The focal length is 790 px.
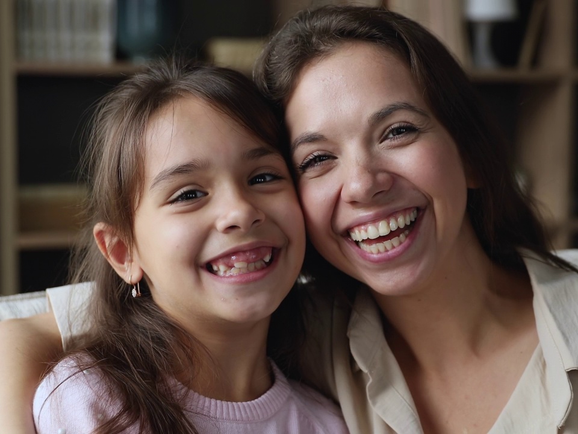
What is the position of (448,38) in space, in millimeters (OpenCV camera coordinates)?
(624, -699, 3073)

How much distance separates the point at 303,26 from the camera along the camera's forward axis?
4.77 ft

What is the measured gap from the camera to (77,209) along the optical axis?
118 inches

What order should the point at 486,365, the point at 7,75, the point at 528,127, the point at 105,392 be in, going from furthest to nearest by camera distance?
the point at 528,127 > the point at 7,75 > the point at 486,365 > the point at 105,392

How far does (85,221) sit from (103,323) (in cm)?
28

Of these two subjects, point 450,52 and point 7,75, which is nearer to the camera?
point 450,52

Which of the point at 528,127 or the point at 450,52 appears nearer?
the point at 450,52

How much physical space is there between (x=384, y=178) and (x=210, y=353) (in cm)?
43

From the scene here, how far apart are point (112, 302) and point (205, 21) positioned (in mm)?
2199

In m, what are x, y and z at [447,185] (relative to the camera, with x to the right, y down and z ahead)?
(0.27, -0.05, 1.34)

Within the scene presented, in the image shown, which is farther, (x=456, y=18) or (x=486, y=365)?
(x=456, y=18)

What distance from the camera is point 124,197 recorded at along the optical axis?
135 centimetres

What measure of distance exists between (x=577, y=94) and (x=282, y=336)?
8.74 ft

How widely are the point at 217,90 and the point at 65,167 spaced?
2.11m

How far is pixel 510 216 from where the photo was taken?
1549mm

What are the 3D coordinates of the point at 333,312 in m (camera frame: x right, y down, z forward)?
(0.09, 0.19, 1.58)

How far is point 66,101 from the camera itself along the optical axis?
3289 millimetres

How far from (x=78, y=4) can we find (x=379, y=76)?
1.90m

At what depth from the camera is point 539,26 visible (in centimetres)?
328

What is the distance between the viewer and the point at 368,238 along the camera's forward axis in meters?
1.34

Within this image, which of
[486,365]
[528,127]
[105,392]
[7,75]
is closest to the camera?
[105,392]

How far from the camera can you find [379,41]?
139cm

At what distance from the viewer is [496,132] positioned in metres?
1.53
